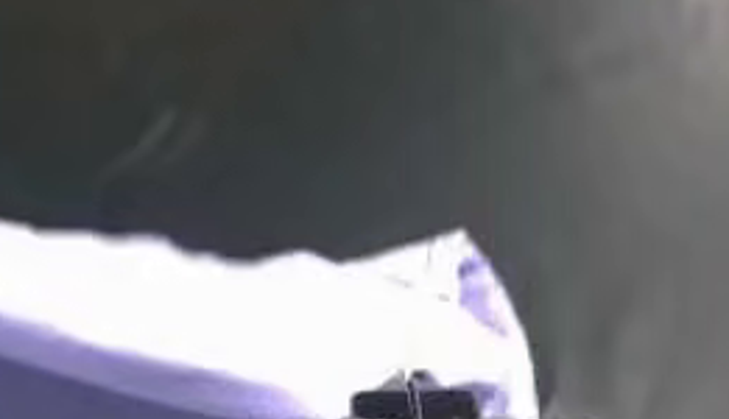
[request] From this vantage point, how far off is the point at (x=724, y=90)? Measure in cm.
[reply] 40.2 cm
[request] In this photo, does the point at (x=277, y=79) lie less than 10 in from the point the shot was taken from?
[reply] no
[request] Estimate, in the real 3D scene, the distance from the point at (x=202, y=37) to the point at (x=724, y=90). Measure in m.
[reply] 0.245 m
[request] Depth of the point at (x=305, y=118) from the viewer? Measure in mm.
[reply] 401 mm
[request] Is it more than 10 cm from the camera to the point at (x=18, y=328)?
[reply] yes
